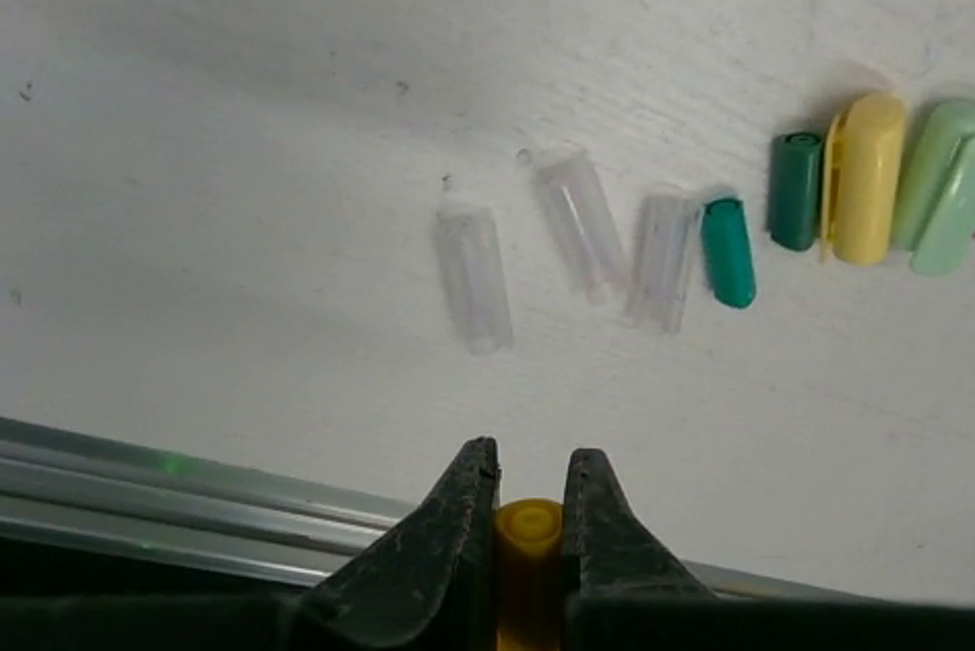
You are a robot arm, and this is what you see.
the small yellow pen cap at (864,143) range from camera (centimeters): 19.9
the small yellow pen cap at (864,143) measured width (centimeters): 1.8
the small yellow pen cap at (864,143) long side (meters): 0.042
